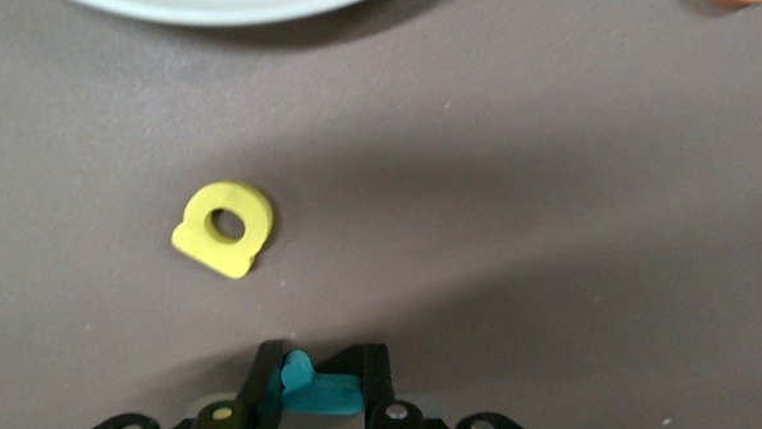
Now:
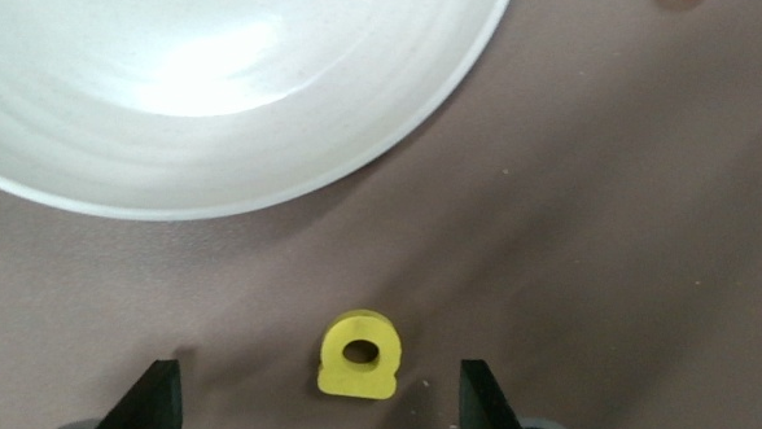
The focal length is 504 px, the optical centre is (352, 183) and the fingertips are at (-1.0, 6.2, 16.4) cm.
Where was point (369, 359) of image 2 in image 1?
[232, 233]
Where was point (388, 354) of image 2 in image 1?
[252, 235]
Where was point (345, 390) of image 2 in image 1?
[196, 252]
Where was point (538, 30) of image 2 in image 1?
out of view
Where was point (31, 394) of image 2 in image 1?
out of view
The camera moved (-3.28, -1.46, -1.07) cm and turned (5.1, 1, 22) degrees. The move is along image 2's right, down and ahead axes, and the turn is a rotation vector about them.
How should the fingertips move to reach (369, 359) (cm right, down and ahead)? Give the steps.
Match in image 1: (232, 233)
Lens distortion: small
Corrected for the turn = (232, 233) rotated by (-5.1, -1, -22) degrees = (257, 322)
Disparity in x = 257 − 369 = -112 px
Pixels from centre = 257 − 352 = -95 px
Depth = (focal length × move right − pixels from centre × move ahead) ÷ disparity = (504 × (-3.28) − (-95) × (-1.07)) ÷ (-112) = (-1653.12 − 101.65) ÷ (-112) = -1754.77 ÷ (-112) = 15.7 cm
Right of the camera = (x − centre x) × depth ÷ focal length = (369 − 352) × 15.7 ÷ 504 = 0.5 cm
Down from the camera = (y − centre y) × depth ÷ focal length = (359 − 183) × 15.7 ÷ 504 = 5.5 cm
Offset = (right, down, depth) − fingertips = (0.5, 5.5, 15.7) − (-1.0, 6.2, 16.4) = (1.5, -0.7, -0.7) cm
Would closing now pinch that exact spot? yes
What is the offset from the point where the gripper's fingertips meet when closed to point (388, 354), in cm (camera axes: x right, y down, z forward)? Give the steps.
Match in image 1: (252, 235)
Lens distortion: small
Corrected for the turn = (252, 235) rotated by (-5.1, -1, -22) degrees = (277, 316)
Disparity in x = 277 − 388 = -111 px
Pixels from centre = 277 − 352 = -75 px
Depth = (focal length × move right − pixels from centre × move ahead) ÷ disparity = (504 × (-3.28) − (-75) × (-1.07)) ÷ (-111) = (-1653.12 − 80.25) ÷ (-111) = -1733.37 ÷ (-111) = 15.6 cm
Right of the camera = (x − centre x) × depth ÷ focal length = (388 − 352) × 15.6 ÷ 504 = 1.1 cm
Down from the camera = (y − centre y) × depth ÷ focal length = (354 − 183) × 15.6 ÷ 504 = 5.3 cm
Offset = (right, down, depth) − fingertips = (1.1, 5.3, 15.6) − (-1.0, 6.2, 16.4) = (2.1, -0.9, -0.8) cm
Would closing now pinch that exact spot? maybe
